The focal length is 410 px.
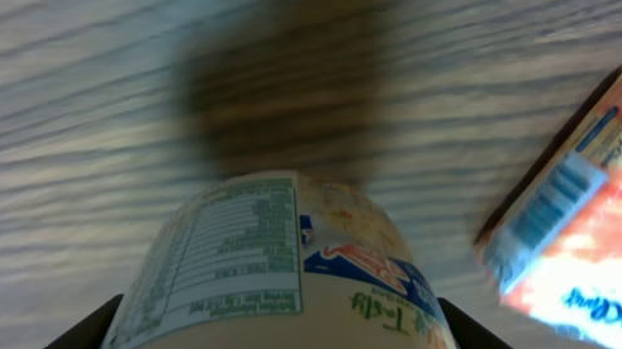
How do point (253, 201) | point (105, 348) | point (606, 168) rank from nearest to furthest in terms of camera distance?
point (105, 348), point (253, 201), point (606, 168)

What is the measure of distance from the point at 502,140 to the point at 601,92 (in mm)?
29

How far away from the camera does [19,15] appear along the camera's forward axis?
0.348ft

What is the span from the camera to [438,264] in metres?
0.152

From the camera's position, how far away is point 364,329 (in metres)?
0.063

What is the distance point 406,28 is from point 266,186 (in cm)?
5.8

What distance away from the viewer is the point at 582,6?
111mm

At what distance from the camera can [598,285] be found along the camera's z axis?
0.413 feet

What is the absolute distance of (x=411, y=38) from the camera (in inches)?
4.45

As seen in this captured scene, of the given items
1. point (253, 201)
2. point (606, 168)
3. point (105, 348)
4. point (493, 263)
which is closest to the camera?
point (105, 348)

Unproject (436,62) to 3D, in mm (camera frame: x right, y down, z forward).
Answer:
(35, -32, 117)

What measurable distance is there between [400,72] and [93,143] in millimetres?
96

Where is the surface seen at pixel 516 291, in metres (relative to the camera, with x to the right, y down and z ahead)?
(0.062, 0.036, 0.129)

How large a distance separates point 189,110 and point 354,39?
52 millimetres

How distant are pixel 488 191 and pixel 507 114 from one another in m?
0.027

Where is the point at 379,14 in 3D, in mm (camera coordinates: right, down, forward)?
(18, -43, 110)

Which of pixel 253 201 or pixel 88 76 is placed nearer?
pixel 253 201

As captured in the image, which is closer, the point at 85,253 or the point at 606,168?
the point at 606,168

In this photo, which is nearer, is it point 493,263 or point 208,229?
point 208,229

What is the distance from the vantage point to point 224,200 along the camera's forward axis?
0.304 ft

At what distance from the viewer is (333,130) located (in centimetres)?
12.6

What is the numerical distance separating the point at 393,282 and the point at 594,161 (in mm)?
76

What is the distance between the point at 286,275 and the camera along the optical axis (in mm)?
69
